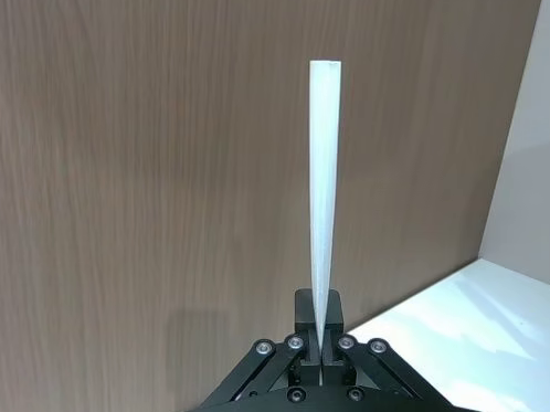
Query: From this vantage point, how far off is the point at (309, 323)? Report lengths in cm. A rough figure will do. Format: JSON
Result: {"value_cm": 15}
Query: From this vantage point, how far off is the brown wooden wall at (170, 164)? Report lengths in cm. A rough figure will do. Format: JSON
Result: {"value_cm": 27}
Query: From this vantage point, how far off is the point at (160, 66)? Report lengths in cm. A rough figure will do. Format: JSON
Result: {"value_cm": 25}
